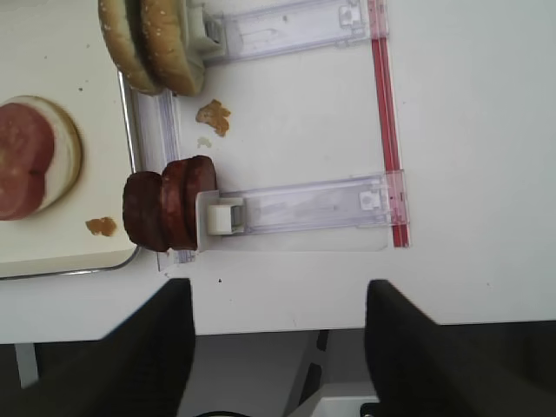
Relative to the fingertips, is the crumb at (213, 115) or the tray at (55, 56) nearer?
The crumb.

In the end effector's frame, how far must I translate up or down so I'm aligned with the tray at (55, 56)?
Up: 2.0 inches.

